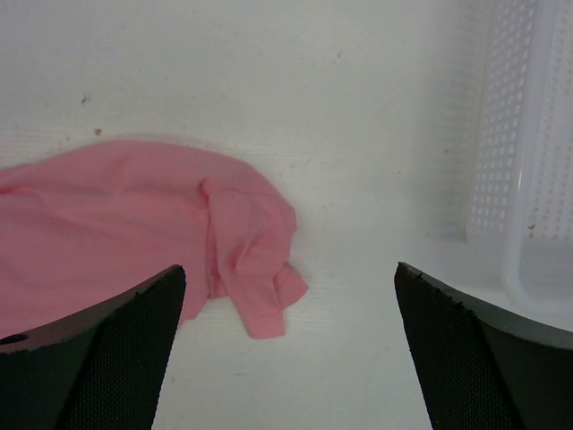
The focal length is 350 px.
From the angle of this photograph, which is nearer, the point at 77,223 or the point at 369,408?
the point at 77,223

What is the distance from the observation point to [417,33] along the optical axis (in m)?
0.32

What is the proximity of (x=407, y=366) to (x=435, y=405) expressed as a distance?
0.29m

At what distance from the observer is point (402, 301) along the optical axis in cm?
14.1

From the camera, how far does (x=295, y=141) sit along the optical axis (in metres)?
0.32

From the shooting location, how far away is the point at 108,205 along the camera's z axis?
0.920 feet

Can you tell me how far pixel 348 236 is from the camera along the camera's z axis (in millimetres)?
338

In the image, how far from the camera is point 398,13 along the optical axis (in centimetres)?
31.7

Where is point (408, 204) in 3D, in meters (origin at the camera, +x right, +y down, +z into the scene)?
(0.112, -0.016, 0.344)

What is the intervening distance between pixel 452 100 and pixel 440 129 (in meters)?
0.03

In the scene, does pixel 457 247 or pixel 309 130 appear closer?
pixel 309 130

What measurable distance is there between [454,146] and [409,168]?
5.2cm

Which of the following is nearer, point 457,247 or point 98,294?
point 98,294

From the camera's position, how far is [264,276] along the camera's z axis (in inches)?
11.41

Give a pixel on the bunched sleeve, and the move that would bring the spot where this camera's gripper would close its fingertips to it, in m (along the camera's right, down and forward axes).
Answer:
(246, 260), offset (-0.036, 0.014, 0.132)

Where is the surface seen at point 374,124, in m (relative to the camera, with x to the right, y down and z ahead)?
(0.075, -0.089, 0.327)

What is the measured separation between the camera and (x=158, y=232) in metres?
0.29

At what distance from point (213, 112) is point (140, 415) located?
24.8 cm
